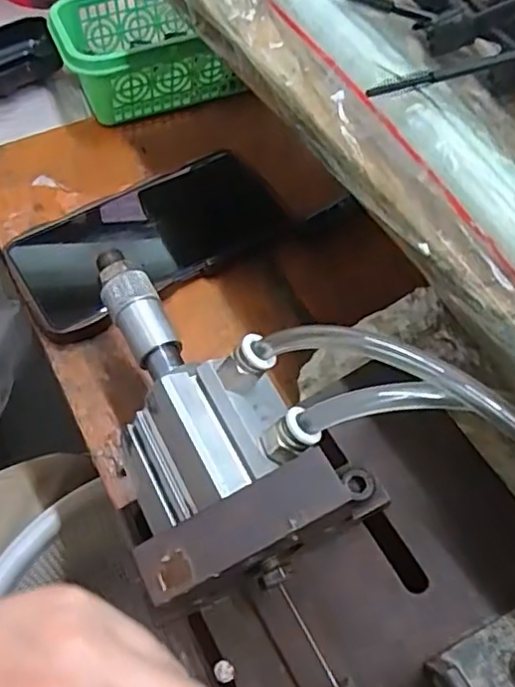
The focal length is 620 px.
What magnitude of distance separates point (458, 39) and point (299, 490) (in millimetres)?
191

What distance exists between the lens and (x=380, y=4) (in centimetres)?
26.9

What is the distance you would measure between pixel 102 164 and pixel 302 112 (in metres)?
0.196

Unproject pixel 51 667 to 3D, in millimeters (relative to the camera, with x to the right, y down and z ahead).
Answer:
(-55, 86, 156)

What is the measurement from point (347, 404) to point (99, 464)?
5.89 inches

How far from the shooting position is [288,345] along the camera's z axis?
218 millimetres

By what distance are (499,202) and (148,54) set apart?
27.0 centimetres

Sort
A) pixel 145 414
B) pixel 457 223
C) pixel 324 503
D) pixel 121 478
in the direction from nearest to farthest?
pixel 324 503 < pixel 457 223 < pixel 145 414 < pixel 121 478

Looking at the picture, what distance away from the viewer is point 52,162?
0.407m

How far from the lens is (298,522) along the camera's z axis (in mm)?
194

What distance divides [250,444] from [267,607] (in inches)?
2.96

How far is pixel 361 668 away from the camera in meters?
0.238

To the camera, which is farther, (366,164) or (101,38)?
(101,38)

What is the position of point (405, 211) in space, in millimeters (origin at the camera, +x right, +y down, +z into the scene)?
(50, -47, 229)

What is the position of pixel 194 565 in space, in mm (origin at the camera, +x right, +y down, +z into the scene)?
(-21, 70, 193)

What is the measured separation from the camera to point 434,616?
0.241 meters

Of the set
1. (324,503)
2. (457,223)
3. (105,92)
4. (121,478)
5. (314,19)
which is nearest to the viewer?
(324,503)

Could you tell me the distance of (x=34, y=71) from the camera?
16.97 inches

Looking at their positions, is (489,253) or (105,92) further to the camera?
(105,92)

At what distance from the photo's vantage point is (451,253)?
21.8 centimetres

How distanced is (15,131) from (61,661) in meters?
0.376

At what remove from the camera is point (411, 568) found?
0.825ft

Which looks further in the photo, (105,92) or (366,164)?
(105,92)
